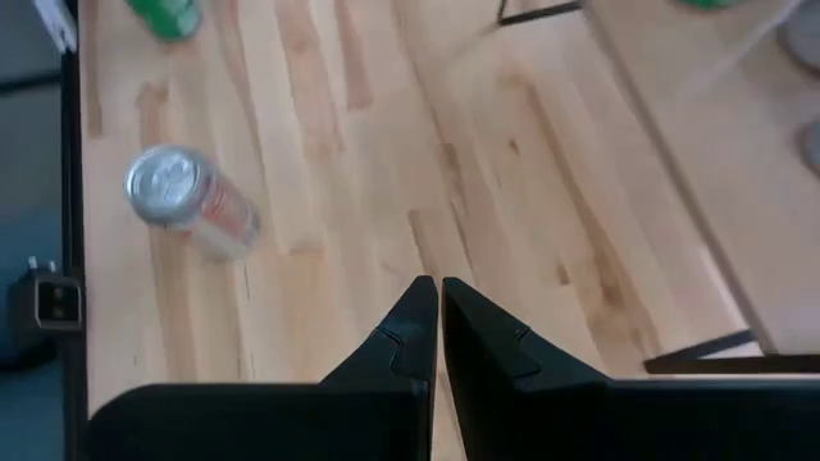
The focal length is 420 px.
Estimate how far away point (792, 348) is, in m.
0.23
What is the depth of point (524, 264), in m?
0.40
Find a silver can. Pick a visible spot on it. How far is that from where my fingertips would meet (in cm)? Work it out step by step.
Where the fingertips would meet: pixel (447, 297), depth ≈ 10.9 cm
Silver can: pixel (186, 199), depth ≈ 29.7 cm
Ahead = object depth − fingertip depth = 29.7 − 10.9 = 18.8 cm
Right of the fingertips ≈ -16.9 cm
Down from the fingertips ≈ -3.8 cm
Total distance = √(ahead² + right² + down²) = √(18.8² + (-16.9)² + (-3.8)²) = 25.6 cm
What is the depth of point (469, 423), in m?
0.08
